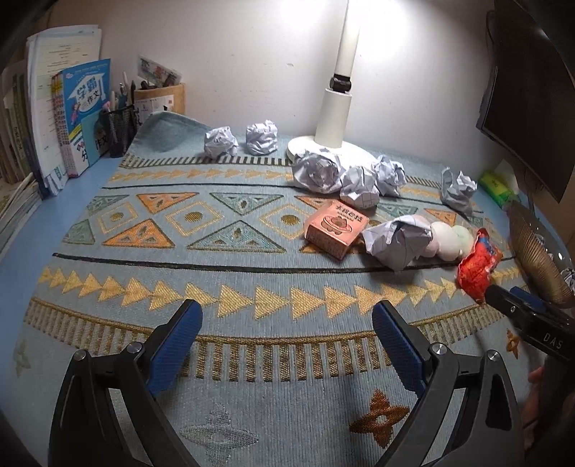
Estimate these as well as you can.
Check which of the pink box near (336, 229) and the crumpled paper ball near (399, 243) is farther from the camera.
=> the pink box
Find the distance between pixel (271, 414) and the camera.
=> approx. 9.9 cm
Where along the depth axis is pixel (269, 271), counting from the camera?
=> approx. 17.6 cm
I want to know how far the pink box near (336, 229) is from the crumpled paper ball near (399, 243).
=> approx. 5.7 cm
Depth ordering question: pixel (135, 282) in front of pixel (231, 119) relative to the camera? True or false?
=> true
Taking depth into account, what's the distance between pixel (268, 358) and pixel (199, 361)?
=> approx. 4.4 cm
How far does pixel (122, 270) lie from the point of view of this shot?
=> approx. 15.3 cm
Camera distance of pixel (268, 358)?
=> approx. 12.5 cm
